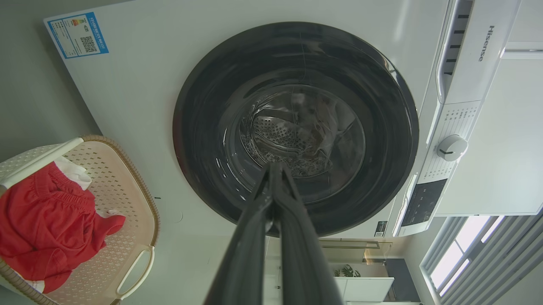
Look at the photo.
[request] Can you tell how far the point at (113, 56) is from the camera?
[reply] About 0.39 meters from the camera.
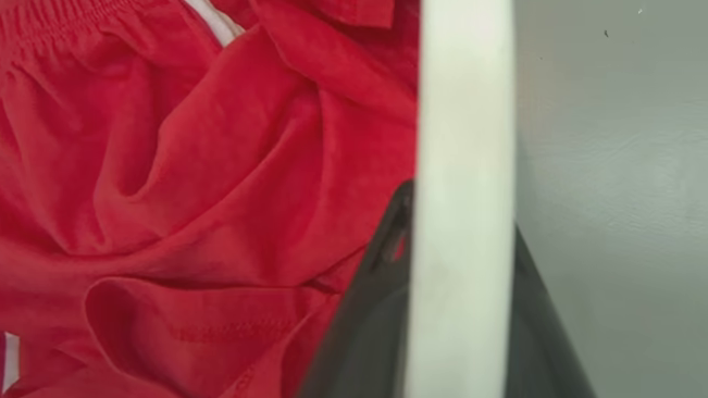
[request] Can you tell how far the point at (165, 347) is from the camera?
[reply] About 0.19 meters from the camera.
